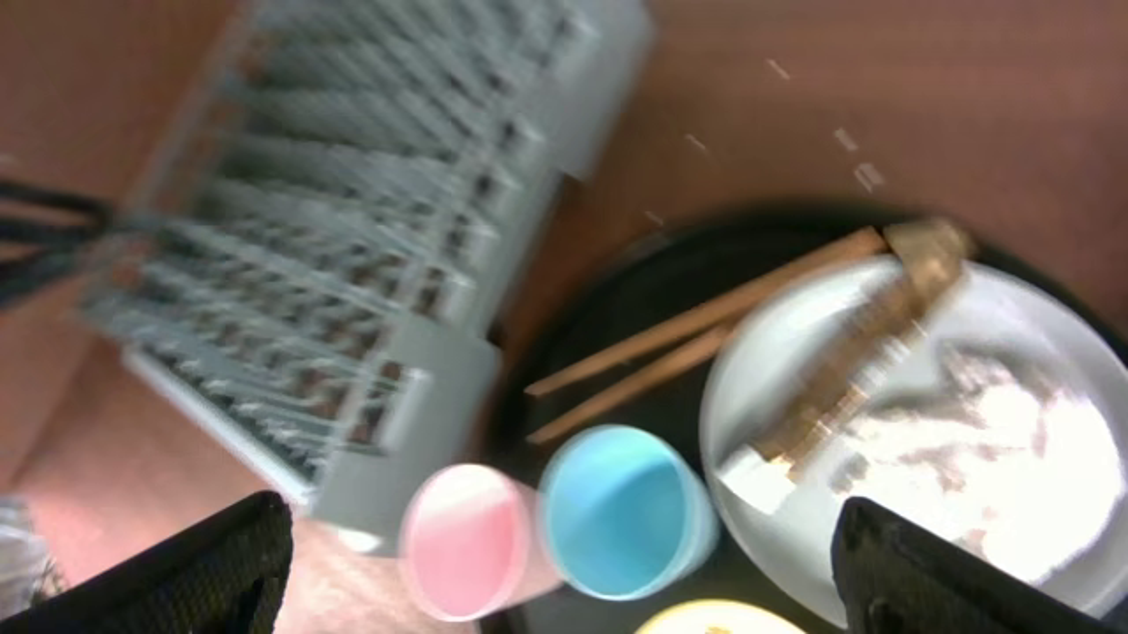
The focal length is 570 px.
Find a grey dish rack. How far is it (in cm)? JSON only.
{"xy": [393, 120], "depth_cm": 54.7}
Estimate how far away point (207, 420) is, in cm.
53.8
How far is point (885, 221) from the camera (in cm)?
32.4
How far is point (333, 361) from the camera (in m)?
0.50
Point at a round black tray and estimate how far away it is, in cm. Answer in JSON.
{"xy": [691, 263], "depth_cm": 38.8}
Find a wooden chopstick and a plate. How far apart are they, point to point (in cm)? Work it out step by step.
Wooden chopstick: at (698, 349), depth ≈ 36.1 cm
Plate: at (996, 314), depth ≈ 28.2 cm
Offset in the image plane ≈ 13.2 cm
Depth offset = 36.1 - 28.2 = 7.9 cm
Total distance = √(offset in the image plane² + depth offset²) = √(13.2² + 7.9²) = 15.4 cm
